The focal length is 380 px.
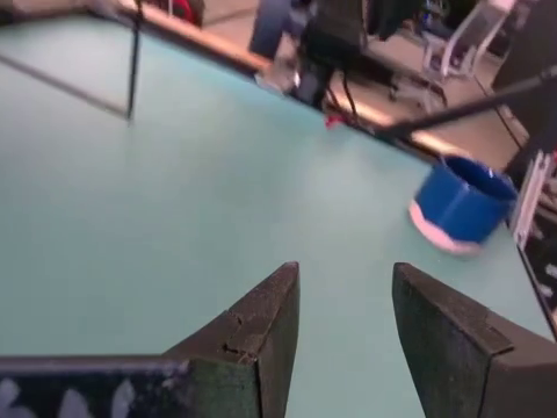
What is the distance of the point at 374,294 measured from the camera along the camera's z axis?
0.345 m

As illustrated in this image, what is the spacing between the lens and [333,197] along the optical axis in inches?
17.55

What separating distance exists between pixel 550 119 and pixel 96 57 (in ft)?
2.110

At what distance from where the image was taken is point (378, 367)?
0.287 meters

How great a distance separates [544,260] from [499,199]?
0.281 meters

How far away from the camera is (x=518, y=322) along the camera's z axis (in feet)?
1.244

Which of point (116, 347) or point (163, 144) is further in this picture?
point (163, 144)

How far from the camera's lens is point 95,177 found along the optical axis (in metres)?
0.349

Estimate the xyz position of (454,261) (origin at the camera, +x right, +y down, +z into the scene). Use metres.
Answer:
(0.207, 0.062, 0.424)

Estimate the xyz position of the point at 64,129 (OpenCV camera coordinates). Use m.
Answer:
(-0.208, -0.078, 0.386)

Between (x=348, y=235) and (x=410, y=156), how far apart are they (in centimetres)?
28.0

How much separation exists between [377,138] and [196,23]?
9.050 ft

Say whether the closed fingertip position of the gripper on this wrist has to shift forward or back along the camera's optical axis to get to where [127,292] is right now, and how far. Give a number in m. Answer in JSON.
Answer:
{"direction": "forward", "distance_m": 0.165}

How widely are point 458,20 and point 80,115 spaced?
4063mm

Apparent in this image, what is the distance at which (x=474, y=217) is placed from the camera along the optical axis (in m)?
0.409

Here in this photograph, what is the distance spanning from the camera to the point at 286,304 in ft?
0.259

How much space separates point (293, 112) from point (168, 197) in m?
0.295

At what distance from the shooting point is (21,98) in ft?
1.324

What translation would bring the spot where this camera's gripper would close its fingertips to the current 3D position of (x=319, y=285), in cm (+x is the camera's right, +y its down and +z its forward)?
(1.7, 4.8, 22.5)

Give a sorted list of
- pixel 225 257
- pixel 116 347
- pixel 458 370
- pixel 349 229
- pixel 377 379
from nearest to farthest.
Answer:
pixel 458 370
pixel 116 347
pixel 377 379
pixel 225 257
pixel 349 229

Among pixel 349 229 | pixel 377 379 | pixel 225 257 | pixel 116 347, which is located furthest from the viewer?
pixel 349 229

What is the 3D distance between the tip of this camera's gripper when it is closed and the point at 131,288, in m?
0.211

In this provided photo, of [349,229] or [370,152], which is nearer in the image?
[349,229]

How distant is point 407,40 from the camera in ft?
3.893

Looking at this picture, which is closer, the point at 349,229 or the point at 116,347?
the point at 116,347

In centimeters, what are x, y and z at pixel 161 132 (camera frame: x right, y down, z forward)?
(-12.9, -8.5, 43.4)

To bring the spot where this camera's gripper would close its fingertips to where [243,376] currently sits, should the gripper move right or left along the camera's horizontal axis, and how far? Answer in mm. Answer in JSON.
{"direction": "left", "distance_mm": 25}
